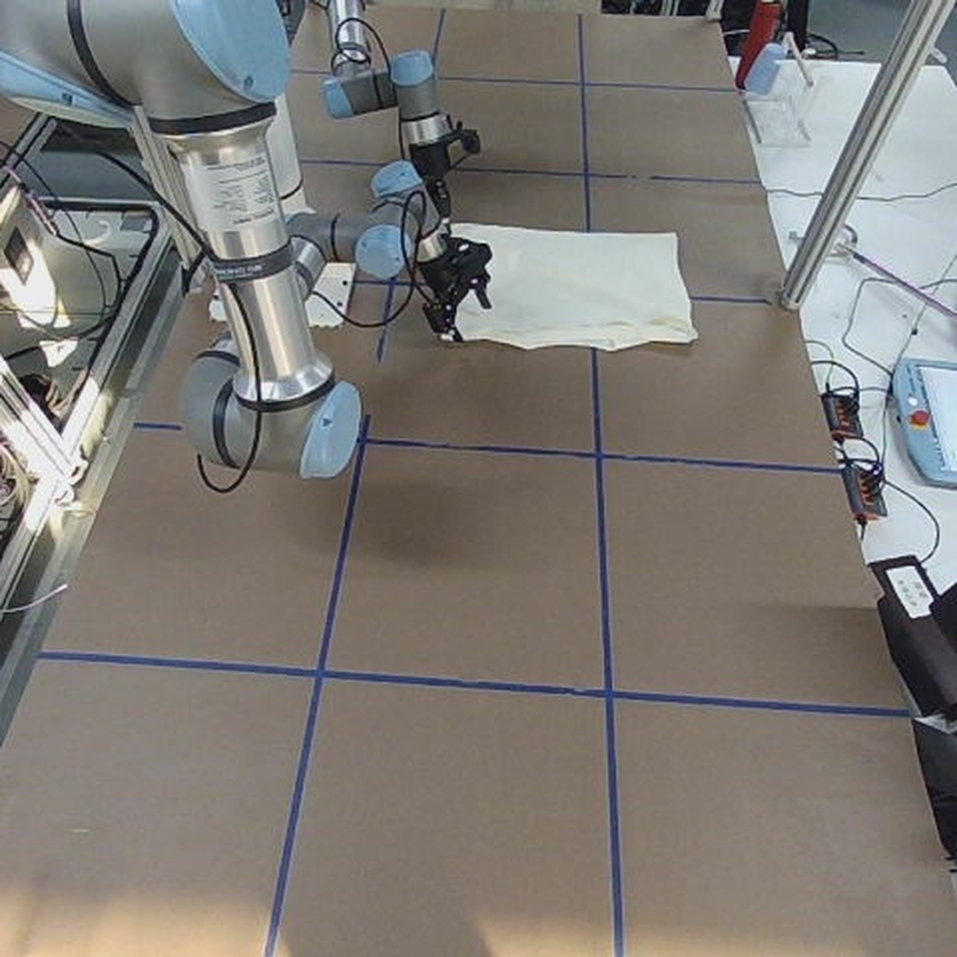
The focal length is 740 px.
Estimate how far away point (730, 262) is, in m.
1.514
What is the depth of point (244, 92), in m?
0.630
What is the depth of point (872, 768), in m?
0.949
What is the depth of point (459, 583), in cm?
109.8
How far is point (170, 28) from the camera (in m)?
0.591
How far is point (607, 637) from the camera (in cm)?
105.4
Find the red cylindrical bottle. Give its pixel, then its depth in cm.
(762, 30), 198.1 cm
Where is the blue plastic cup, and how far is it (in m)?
(762, 68), 1.947 m
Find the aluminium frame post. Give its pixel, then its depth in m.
(914, 38), 1.021 m
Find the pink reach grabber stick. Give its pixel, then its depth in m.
(848, 248), 1.685 m
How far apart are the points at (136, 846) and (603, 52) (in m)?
2.123
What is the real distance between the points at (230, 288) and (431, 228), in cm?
52.9
